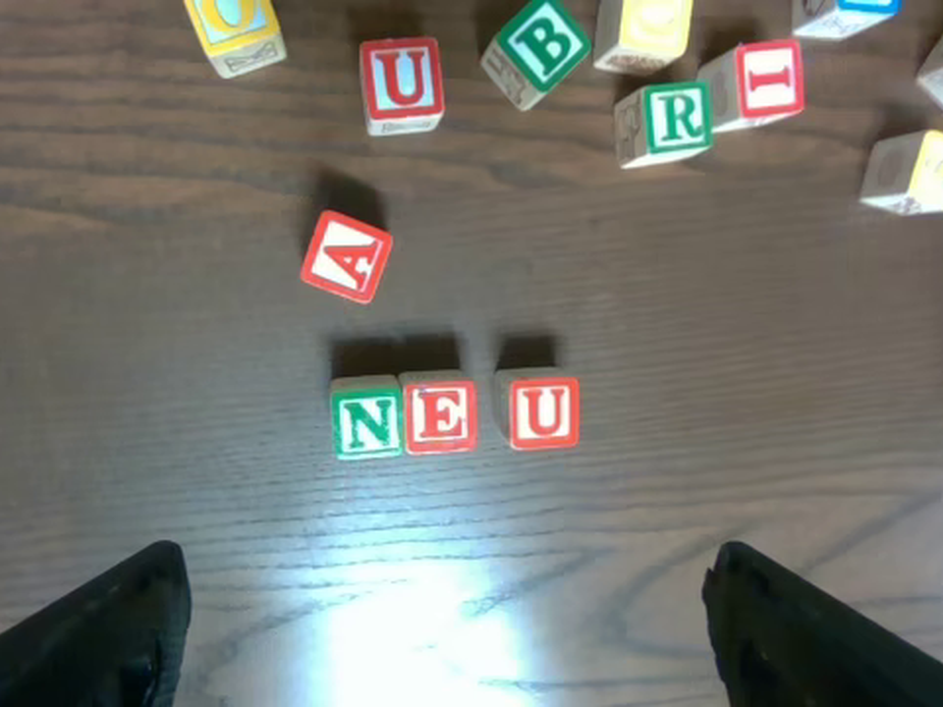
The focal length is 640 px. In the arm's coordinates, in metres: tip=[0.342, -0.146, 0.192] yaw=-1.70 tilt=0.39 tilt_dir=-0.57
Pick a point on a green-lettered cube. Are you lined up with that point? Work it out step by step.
Green-lettered cube: at (366, 399)
Going straight down, the gripper lands at: (368, 392)
Gap right in the picture: about -0.001 m
Gap up in the picture: about -0.003 m
Picture right, in the arm's axes = (cos(yaw), sin(yaw)) = (cos(-1.70), sin(-1.70)) = (-0.129, -0.992)
Picture up, in the arm's axes = (-sin(yaw), cos(yaw)) = (0.992, -0.129)
Move = gap right * picture right + gap up * picture up = -0.001 * (-0.129, -0.992) + (-0.003) * (0.992, -0.129) = (-0.003, 0.001) m
Target = tip + move = (0.342, -0.146) + (-0.003, 0.001) = (0.339, -0.145) m
Distance to move = sqrt((-0.003)^2 + 0.001^2) = 0.003 m
Lined up (within 0.02 m)? 0.003 < 0.02, so yes
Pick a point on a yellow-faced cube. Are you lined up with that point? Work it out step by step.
Yellow-faced cube: at (226, 36)
Going straight down, the gripper lands at: (368, 392)
Gap right in the picture: about -0.052 m
Gap up in the picture: about 0.135 m
Picture right, in the arm's axes = (cos(yaw), sin(yaw)) = (cos(-1.70), sin(-1.70)) = (-0.129, -0.992)
Picture up, in the arm's axes = (-sin(yaw), cos(yaw)) = (0.992, -0.129)
Move = gap right * picture right + gap up * picture up = -0.052 * (-0.129, -0.992) + 0.135 * (0.992, -0.129) = (0.141, 0.034) m
Target = tip + move = (0.342, -0.146) + (0.141, 0.034) = (0.483, -0.112) m
Distance to move = sqrt(0.141^2 + 0.034^2) = 0.145 m
Lined up (within 0.02 m)? 0.145 >= 0.02, so no
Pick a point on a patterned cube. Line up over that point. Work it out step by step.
Patterned cube: at (920, 169)
Going straight down, the gripper lands at: (368, 392)
Gap right in the picture: about 0.248 m
Gap up in the picture: about 0.099 m
Picture right, in the arm's axes = (cos(yaw), sin(yaw)) = (cos(-1.70), sin(-1.70)) = (-0.129, -0.992)
Picture up, in the arm's axes = (-sin(yaw), cos(yaw)) = (0.992, -0.129)
Move = gap right * picture right + gap up * picture up = 0.248 * (-0.129, -0.992) + 0.099 * (0.992, -0.129) = (0.066, -0.259) m
Target = tip + move = (0.342, -0.146) + (0.066, -0.259) = (0.408, -0.405) m
Distance to move = sqrt(0.066^2 + (-0.259)^2) = 0.267 m
Lined up to begin with (within 0.02 m)? 0.267 >= 0.02, so no
